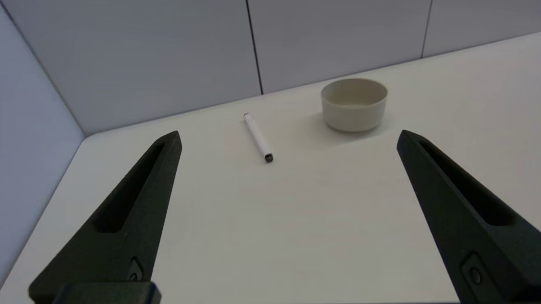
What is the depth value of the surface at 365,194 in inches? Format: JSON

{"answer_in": 15.2}

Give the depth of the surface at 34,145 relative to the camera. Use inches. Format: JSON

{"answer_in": 18.7}

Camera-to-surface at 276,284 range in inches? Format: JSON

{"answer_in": 12.1}

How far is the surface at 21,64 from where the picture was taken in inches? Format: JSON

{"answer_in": 19.3}

